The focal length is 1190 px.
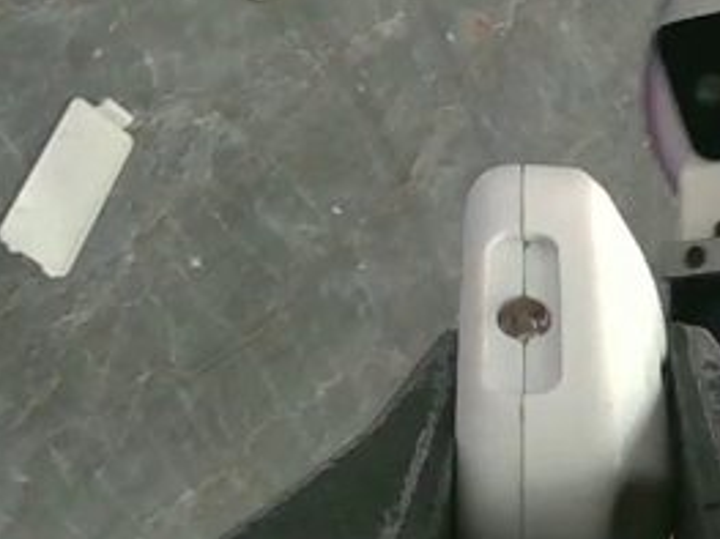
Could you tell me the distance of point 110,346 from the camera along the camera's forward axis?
1.274 ft

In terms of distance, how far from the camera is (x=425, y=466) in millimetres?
100

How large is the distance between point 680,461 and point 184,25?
0.354m

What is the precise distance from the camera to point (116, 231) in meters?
0.397

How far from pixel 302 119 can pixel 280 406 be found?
0.112 metres

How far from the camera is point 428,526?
90mm

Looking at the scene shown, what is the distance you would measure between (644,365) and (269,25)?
0.369 m

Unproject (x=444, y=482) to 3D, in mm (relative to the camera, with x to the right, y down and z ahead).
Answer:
(7, 18, 100)

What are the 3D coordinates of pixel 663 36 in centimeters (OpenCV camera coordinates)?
(7.4, -5.7, 28.0)

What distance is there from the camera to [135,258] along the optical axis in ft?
1.316

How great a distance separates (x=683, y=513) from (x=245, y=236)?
338 millimetres

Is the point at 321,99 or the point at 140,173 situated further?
the point at 321,99

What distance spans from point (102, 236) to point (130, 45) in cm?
6.9

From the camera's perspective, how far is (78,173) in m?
0.392

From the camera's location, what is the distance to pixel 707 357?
12.4cm

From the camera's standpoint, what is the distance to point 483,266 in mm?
117

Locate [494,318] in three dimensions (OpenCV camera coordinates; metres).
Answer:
(0.013, 0.005, 0.114)

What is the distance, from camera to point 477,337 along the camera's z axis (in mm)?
114
